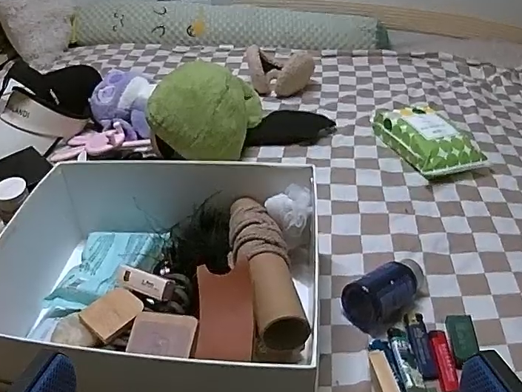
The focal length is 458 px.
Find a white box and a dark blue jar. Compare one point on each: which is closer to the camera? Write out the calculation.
White box: pixel (192, 380), depth ≈ 30.3 cm
Dark blue jar: pixel (381, 299), depth ≈ 44.0 cm
Compare the depths: 30.3 < 44.0
Closer to the camera: white box
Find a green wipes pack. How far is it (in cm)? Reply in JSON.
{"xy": [429, 143], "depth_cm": 66.8}
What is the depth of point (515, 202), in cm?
63.6
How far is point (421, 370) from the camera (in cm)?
40.8
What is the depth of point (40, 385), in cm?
9.1
